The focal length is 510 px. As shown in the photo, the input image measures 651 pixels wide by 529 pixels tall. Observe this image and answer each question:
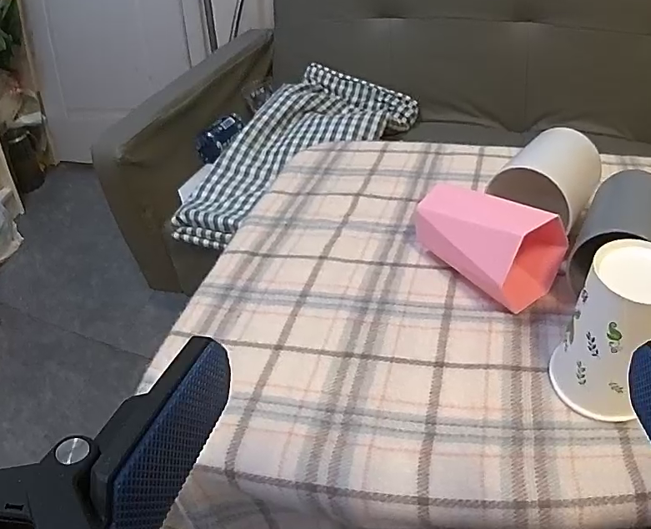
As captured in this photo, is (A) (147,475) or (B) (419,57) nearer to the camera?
(A) (147,475)

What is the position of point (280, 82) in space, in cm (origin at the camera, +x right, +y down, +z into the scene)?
(-11.6, -42.1, 115.2)

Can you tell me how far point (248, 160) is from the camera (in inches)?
35.14

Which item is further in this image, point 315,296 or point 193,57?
point 193,57

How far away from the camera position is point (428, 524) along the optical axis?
0.224m

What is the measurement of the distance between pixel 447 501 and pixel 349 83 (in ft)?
3.164

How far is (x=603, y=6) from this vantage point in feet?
2.667

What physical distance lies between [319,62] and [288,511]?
3.335ft

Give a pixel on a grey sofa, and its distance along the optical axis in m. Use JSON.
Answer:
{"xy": [523, 47], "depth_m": 0.915}

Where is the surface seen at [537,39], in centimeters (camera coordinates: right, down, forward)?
(41.7, -45.1, 89.7)

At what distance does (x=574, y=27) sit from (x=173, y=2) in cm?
107.7

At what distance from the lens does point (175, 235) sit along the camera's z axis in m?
0.827

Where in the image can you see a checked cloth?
(297, 138)

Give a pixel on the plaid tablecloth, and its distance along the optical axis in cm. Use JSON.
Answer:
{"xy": [364, 364], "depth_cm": 30.2}

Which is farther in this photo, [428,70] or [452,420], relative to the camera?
[428,70]

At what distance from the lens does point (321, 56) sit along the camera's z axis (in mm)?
1084

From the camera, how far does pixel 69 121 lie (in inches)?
68.26

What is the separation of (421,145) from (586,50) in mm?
614

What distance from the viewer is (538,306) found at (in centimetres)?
32.0

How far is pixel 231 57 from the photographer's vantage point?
3.493 ft
